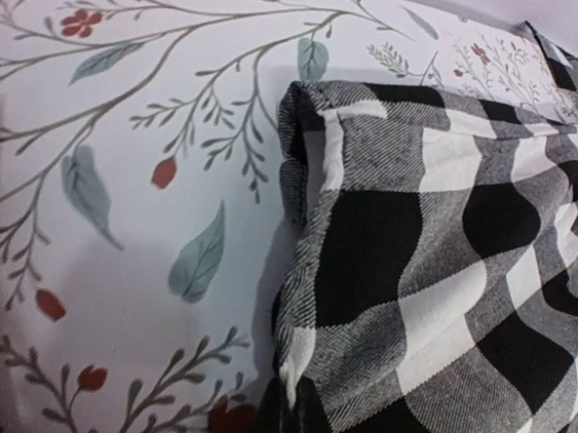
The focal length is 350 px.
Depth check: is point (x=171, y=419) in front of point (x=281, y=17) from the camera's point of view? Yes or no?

Yes

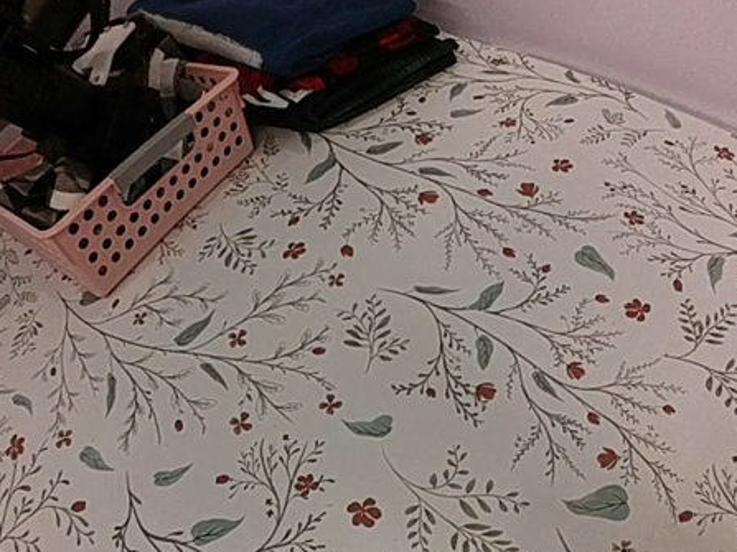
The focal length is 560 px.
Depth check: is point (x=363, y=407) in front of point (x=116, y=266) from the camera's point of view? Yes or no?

Yes

